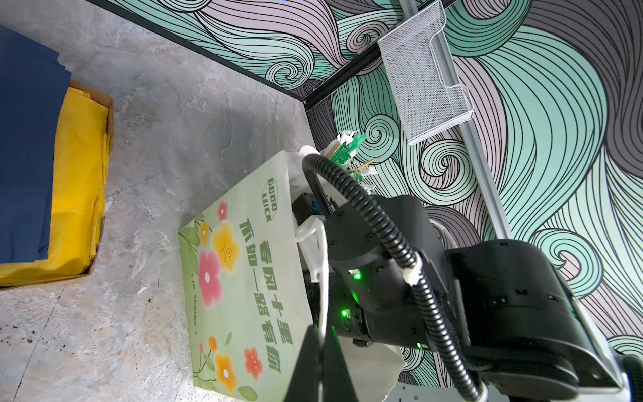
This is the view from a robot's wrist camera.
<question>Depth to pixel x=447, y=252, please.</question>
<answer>Looks like 175 millimetres.</answer>
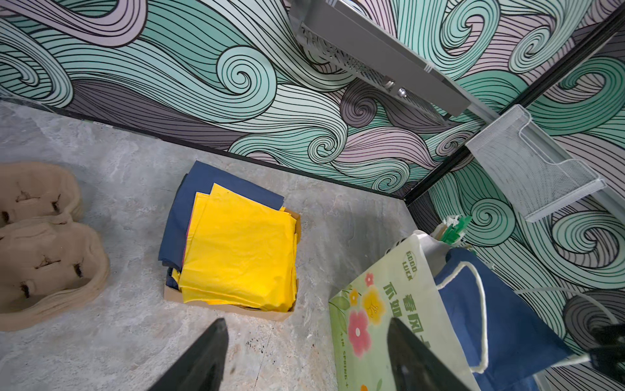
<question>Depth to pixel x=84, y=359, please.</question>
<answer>Looks like 279 millimetres.</answer>
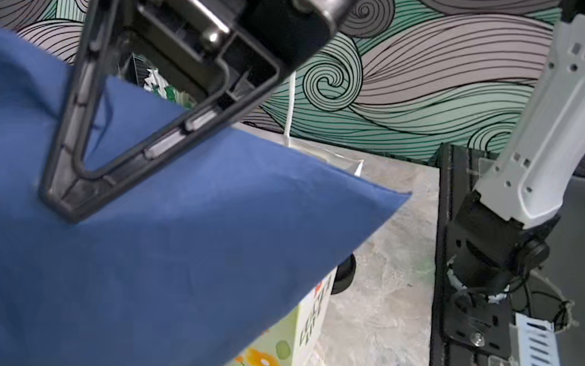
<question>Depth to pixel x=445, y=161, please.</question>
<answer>Looks like 807 millimetres.</answer>
